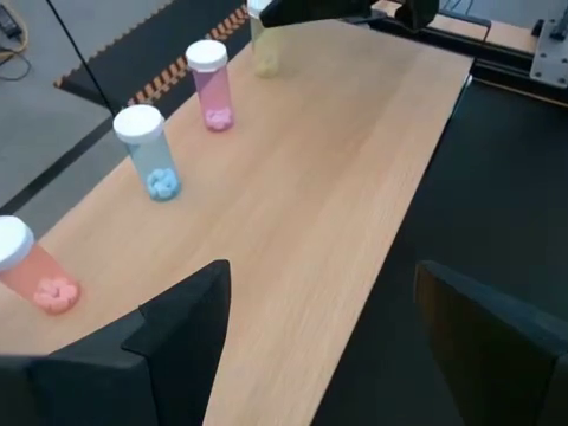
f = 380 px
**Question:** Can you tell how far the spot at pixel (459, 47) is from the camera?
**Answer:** 0.604 m

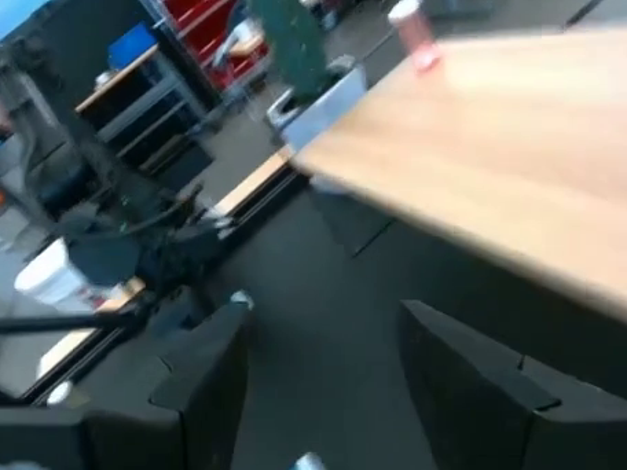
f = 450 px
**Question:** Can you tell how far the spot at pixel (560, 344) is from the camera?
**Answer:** 0.339 m

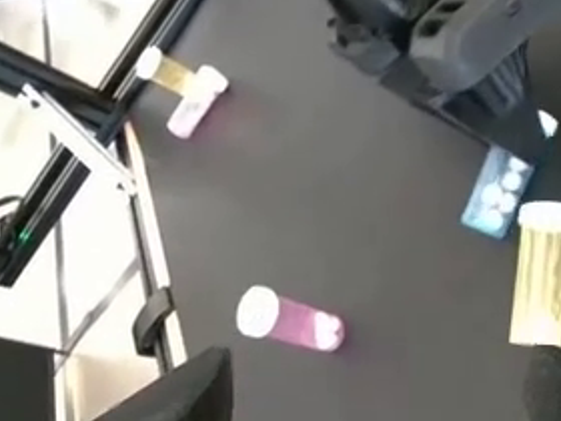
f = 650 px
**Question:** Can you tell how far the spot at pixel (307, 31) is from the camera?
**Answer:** 0.510 m

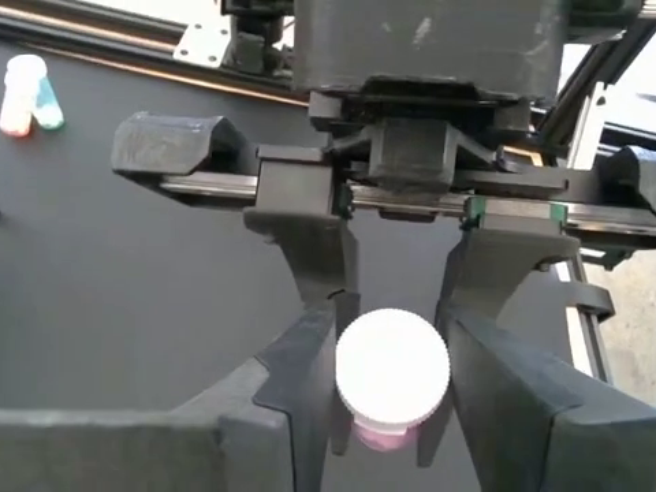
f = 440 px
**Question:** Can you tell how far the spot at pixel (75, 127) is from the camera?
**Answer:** 0.434 m

